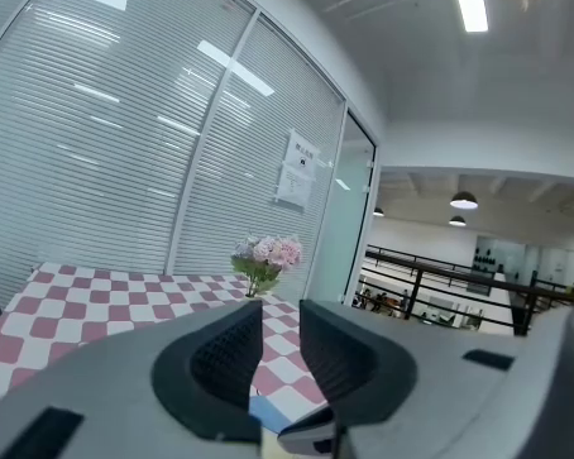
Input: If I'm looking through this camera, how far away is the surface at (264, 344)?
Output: 54.1cm
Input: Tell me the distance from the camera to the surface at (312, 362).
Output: 9.1cm
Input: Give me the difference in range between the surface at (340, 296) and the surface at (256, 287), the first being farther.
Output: 174.0cm
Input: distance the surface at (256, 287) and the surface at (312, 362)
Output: 49.8cm
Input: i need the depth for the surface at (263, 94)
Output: 94.8cm
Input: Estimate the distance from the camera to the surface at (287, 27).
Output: 91.8cm
